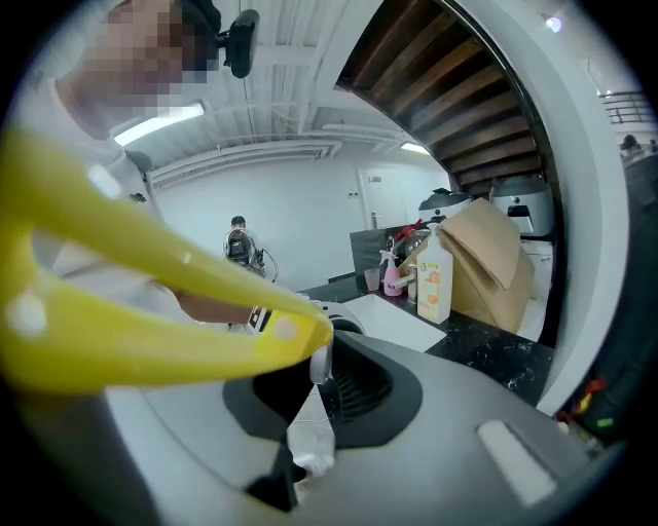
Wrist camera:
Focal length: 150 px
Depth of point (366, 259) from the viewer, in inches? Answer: Around 47.7 inches
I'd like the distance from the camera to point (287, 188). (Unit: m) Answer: Around 2.411 meters
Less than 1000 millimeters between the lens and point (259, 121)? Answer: Nope
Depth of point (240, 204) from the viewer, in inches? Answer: Around 87.9 inches
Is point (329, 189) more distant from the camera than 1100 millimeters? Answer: Yep
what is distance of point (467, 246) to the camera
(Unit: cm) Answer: Around 33.8 centimeters
